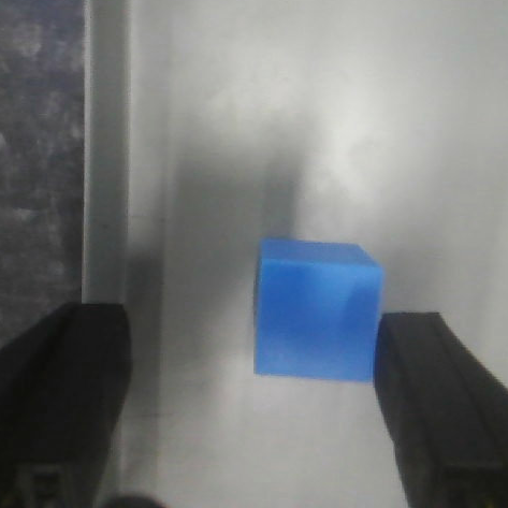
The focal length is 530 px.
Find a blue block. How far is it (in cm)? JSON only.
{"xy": [318, 308], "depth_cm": 14.6}
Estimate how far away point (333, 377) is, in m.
0.148
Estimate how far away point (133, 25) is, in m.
0.172
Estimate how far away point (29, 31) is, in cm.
17.9
